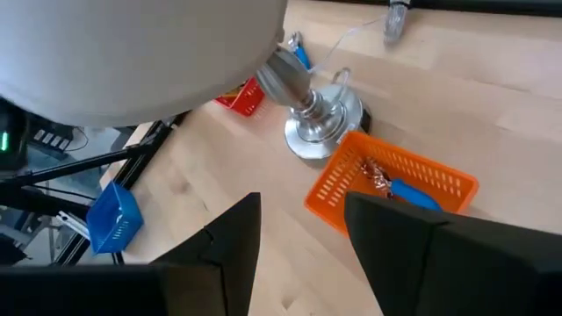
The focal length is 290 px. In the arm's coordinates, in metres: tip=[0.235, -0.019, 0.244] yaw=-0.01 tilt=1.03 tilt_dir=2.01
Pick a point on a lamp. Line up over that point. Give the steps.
Lamp: pixel (320, 118)
Spot straight below the gripper: (437, 276)
Error right in the image ≈ -0.088 m
Error up in the image ≈ 0.206 m
Image right, in the arm's axes = (cos(yaw), sin(yaw)) = (cos(-0.01), sin(-0.01)) = (1.000, -0.010)
Image up, in the arm's axes = (-sin(yaw), cos(yaw)) = (0.010, 1.000)
Move = error right × image right + error up × image up = -0.088 × (1.000, -0.010) + 0.206 × (0.010, 1.000) = (-0.086, 0.207) m
Target = tip + move = (0.235, -0.019) + (-0.086, 0.207) = (0.149, 0.188) m
Length of the move = √((-0.086)² + 0.207²) = 0.224 m
Lined up to begin with (within 0.02 m)? 0.224 ≥ 0.02, so no
